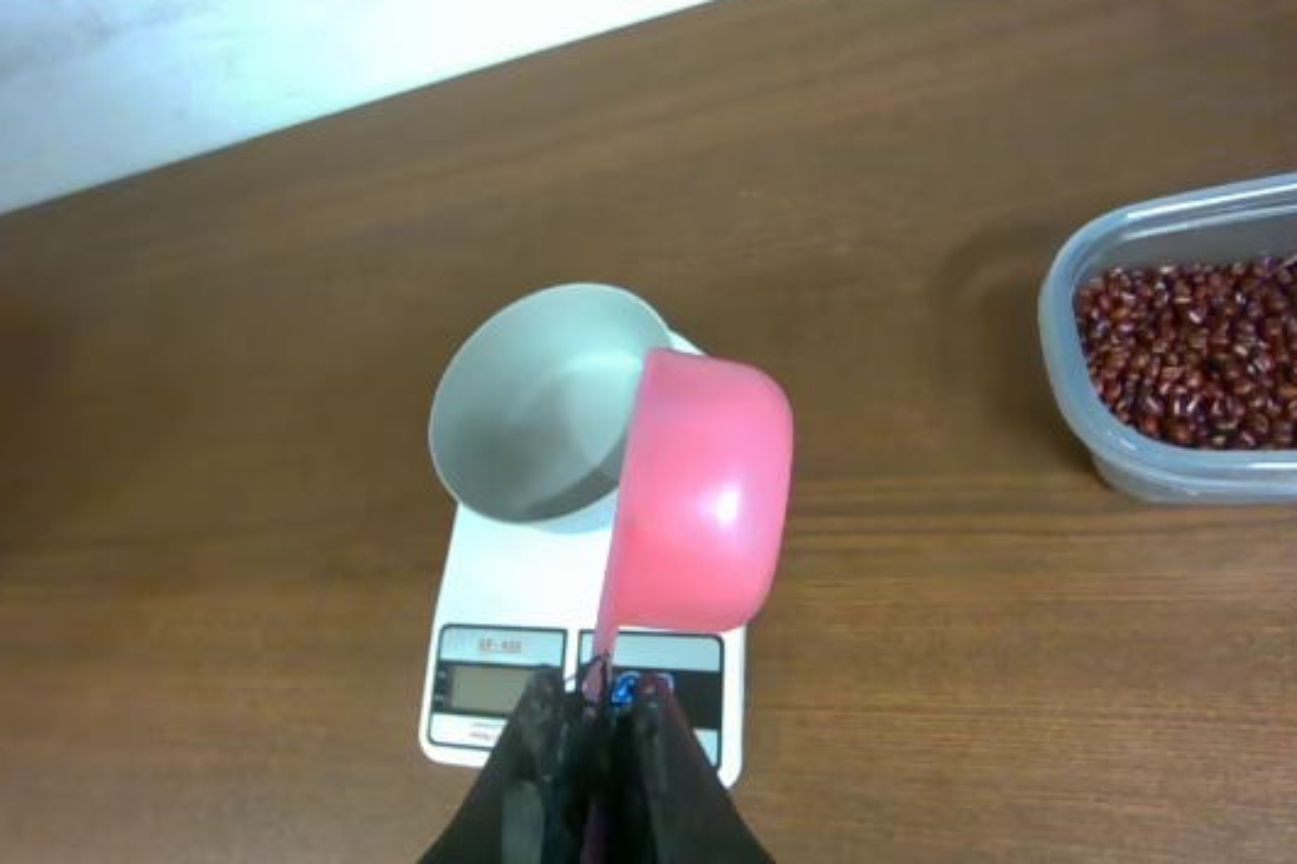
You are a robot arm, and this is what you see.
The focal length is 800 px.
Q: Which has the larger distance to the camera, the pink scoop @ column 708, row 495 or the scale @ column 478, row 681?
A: The scale sits farther back.
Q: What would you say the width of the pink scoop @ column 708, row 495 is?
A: Approximately 2.3 centimeters.
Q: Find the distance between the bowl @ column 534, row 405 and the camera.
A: 40.9 centimeters, roughly.
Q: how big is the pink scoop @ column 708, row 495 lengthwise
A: Roughly 3.9 centimeters at its longest.
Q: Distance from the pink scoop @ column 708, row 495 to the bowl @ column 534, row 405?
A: approx 30.7 centimeters
